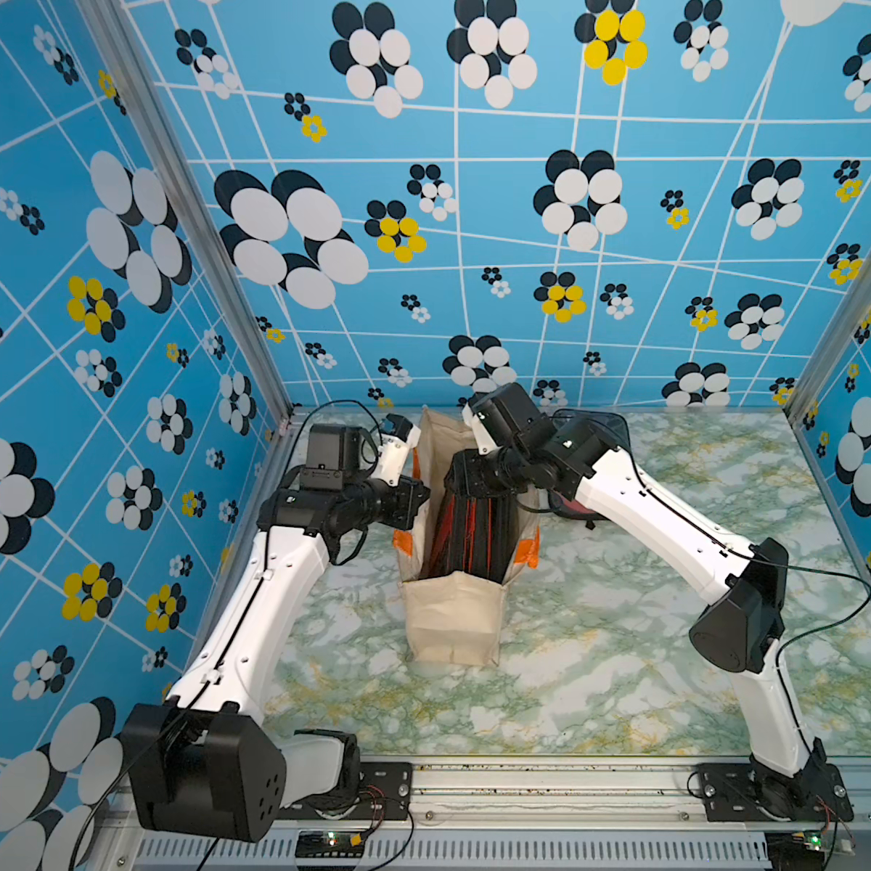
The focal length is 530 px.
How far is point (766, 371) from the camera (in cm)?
118.0
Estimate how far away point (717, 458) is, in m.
1.140
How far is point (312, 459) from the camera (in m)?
0.603
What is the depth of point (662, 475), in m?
1.117
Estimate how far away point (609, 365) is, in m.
1.181
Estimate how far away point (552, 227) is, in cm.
94.5
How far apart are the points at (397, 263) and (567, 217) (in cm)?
32.0
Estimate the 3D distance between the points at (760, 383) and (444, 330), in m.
0.710
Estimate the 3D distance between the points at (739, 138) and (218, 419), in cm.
102.5
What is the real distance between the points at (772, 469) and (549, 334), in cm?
54.6
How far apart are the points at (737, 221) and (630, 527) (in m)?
0.665
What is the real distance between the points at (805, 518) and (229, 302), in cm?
118.2
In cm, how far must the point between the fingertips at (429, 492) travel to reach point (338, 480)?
21.5
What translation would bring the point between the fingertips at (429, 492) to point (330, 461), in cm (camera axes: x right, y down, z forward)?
-8.2, -4.7, -20.2
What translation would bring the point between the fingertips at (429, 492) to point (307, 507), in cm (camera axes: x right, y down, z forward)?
-8.9, -0.1, -25.2
